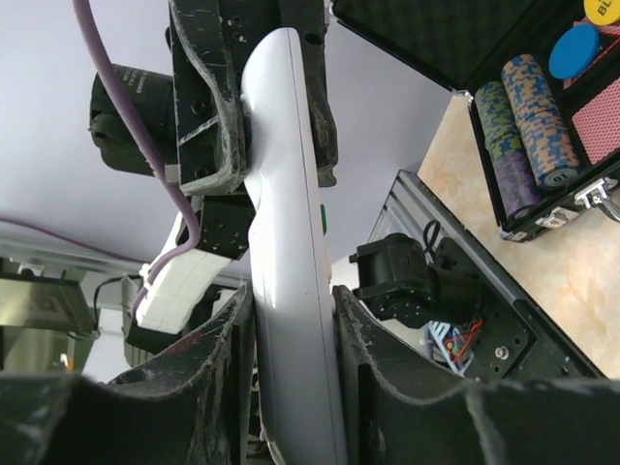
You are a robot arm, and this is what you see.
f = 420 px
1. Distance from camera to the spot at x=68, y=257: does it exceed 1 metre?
no
